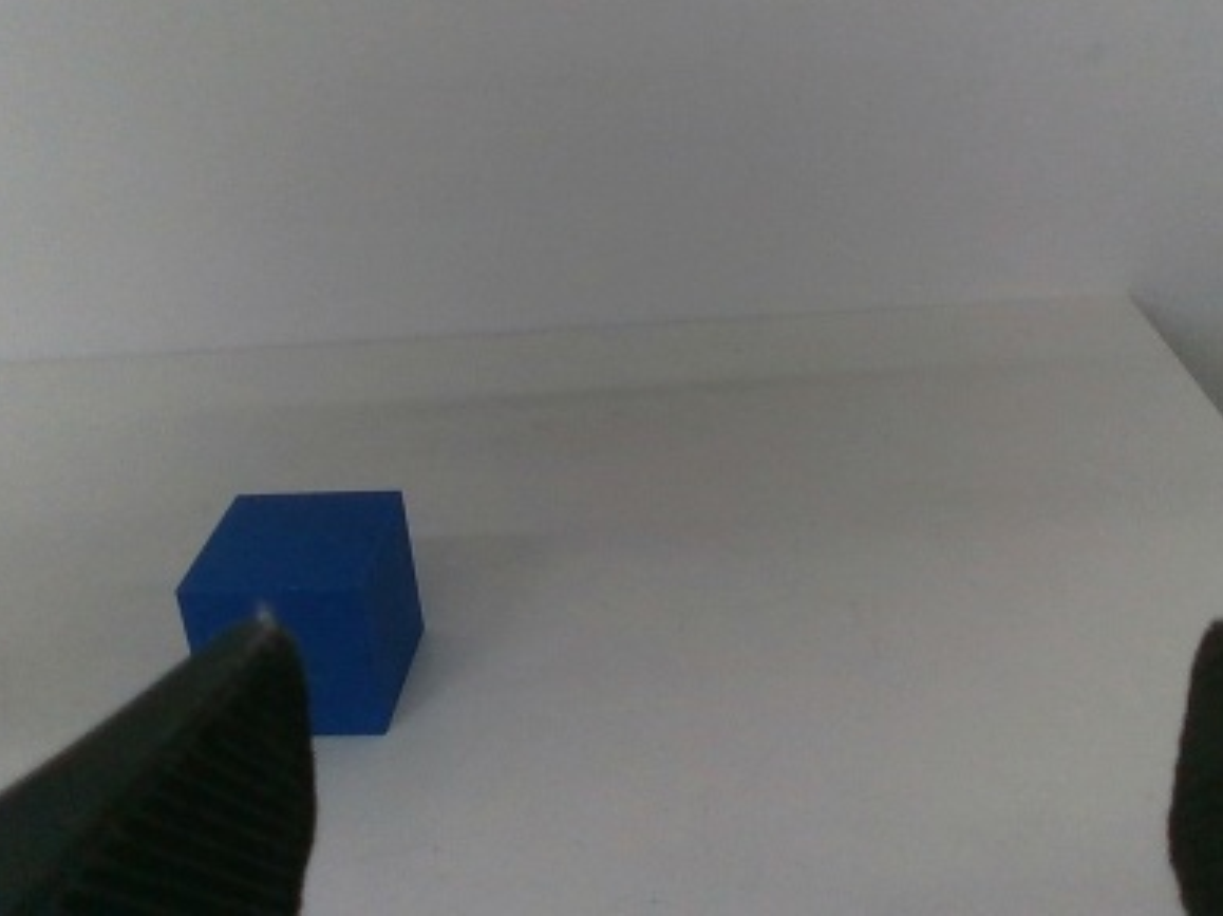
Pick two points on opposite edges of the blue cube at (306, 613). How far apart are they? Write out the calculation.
True size: about 6.8 cm
Endpoints: (182, 613), (419, 613)
Size in the image = 419 - 182 = 237 px
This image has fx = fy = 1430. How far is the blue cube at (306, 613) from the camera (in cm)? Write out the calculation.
Depth = focal length * true size / size in the image = 1430 * 6.8 / 237 = 41.0 cm
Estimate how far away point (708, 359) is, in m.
0.625
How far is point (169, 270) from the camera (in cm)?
65.4
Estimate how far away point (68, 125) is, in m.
0.624
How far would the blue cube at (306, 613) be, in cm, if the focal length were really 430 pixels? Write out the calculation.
Depth = focal length * true size / size in the image = 430 * 6.8 / 237 = 12.3 cm
